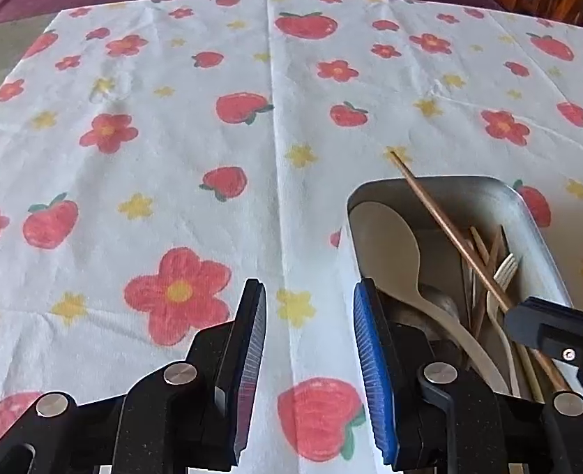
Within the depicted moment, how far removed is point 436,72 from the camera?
435 millimetres

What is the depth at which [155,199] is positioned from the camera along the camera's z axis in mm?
312

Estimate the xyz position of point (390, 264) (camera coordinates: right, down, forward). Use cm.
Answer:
(6.0, 1.7, 25.4)

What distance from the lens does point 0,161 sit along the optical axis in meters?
0.33

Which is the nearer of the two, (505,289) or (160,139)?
(505,289)

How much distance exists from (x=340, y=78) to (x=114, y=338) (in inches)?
12.83

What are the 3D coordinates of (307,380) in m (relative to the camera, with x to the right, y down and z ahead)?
(0.008, 0.082, 0.235)

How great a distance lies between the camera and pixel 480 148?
0.36m

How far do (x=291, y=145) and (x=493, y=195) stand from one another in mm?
168

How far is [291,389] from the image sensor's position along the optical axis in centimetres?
23.1

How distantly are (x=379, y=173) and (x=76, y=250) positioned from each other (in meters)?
0.24

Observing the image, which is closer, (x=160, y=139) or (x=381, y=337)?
(x=381, y=337)

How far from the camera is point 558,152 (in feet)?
1.19

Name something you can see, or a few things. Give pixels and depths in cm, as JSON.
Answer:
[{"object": "strawberry-and-flower tablecloth", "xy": [145, 142], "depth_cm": 34.9}]

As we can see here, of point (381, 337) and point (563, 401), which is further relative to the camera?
point (381, 337)

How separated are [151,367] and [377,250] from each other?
0.495 feet

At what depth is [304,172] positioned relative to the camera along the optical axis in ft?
1.09

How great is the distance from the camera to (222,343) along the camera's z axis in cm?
9.9
